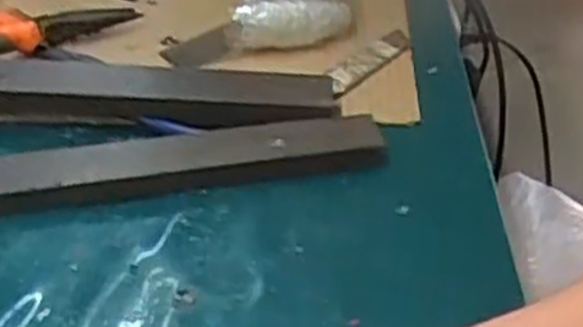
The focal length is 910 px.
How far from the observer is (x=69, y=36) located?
0.600 m

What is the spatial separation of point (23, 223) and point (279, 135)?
0.461 feet

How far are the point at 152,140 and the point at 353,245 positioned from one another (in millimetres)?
129

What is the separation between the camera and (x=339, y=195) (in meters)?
0.484

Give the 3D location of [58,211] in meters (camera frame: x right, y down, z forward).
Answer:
(-0.120, 0.024, 0.480)

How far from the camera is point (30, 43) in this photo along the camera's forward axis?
0.572 m

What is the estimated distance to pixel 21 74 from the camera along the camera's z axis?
1.748 ft

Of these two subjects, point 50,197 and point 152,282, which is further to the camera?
point 50,197

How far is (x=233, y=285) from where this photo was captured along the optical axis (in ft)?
1.451

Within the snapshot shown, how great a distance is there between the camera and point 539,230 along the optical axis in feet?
2.612

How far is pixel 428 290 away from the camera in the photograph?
44.7 cm

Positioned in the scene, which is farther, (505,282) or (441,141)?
(441,141)

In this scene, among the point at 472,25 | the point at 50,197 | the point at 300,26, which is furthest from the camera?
the point at 472,25

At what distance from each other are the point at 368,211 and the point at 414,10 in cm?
27.0

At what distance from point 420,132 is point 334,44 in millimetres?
94

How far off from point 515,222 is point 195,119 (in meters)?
0.395

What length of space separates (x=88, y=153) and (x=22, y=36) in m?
0.121

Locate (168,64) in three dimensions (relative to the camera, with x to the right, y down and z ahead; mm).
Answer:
(-77, -62, 574)

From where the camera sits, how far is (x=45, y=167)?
19.09 inches

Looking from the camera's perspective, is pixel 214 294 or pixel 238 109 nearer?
pixel 214 294

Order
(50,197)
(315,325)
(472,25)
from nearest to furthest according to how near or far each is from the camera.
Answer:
(315,325), (50,197), (472,25)

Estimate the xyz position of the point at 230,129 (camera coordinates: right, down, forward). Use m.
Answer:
(-0.034, -0.019, 0.515)

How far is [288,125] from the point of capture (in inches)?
20.00
